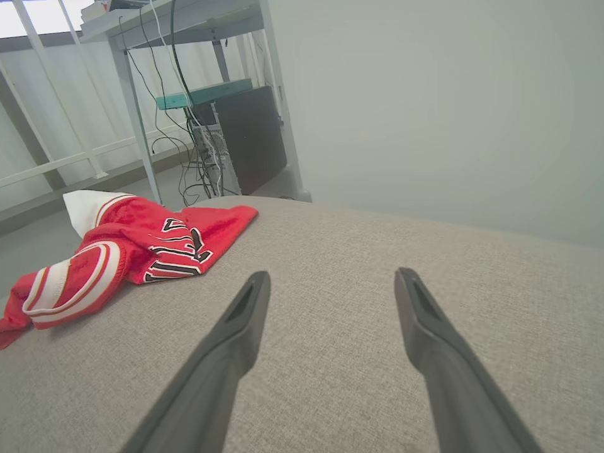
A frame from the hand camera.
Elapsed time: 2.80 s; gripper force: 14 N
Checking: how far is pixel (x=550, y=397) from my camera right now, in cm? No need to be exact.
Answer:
roughly 15 centimetres
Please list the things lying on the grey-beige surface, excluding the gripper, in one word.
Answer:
Cloth
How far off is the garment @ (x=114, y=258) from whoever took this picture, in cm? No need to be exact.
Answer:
roughly 32 centimetres
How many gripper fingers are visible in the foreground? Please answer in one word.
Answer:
Two
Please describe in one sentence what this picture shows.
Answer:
A red and white cloth with black lettering lies on a grey-beige surface in front of two gripper fingers, with a desk, hanging cables and a pale wall in the background.
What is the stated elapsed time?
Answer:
2.80 s
